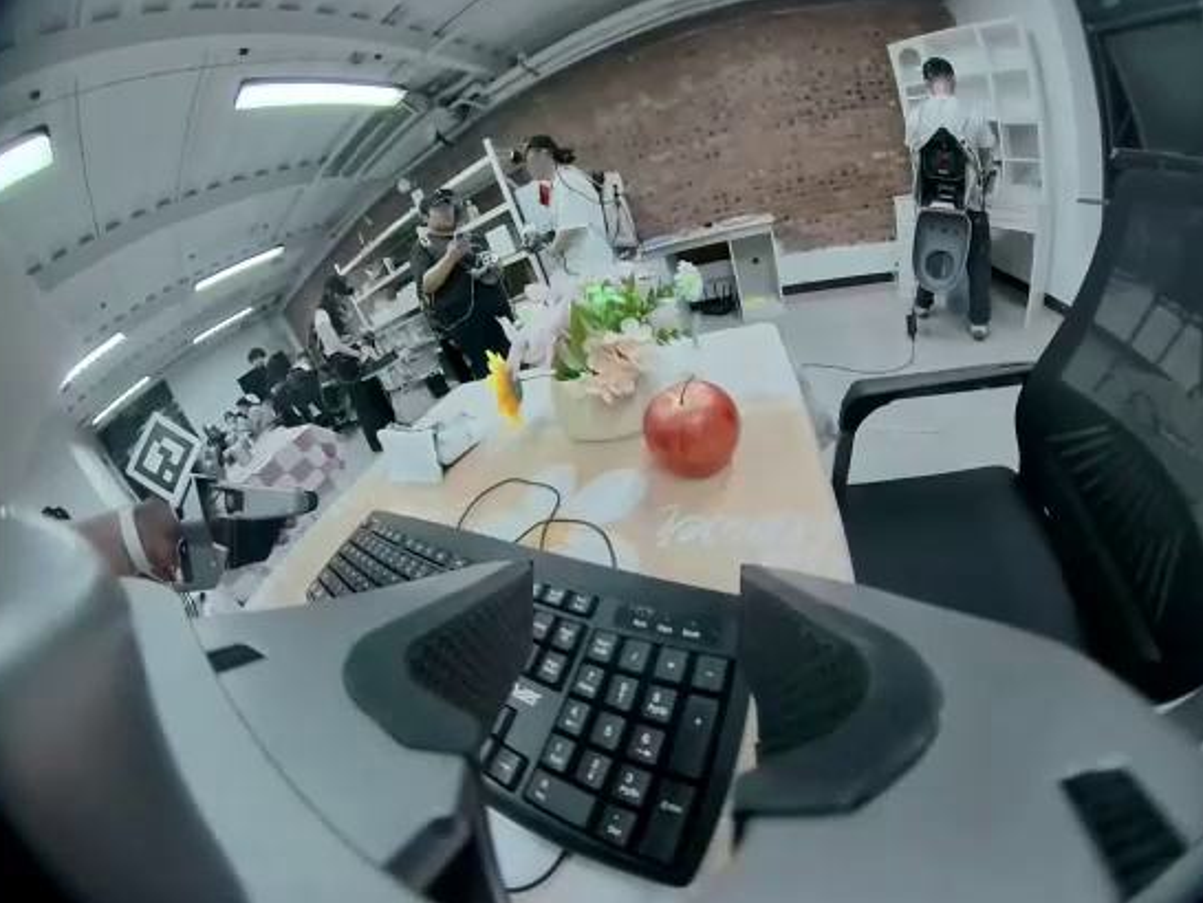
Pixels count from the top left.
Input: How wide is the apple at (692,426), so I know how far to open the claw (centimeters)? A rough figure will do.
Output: 8 centimeters
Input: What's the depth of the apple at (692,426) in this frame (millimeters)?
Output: 246 millimeters
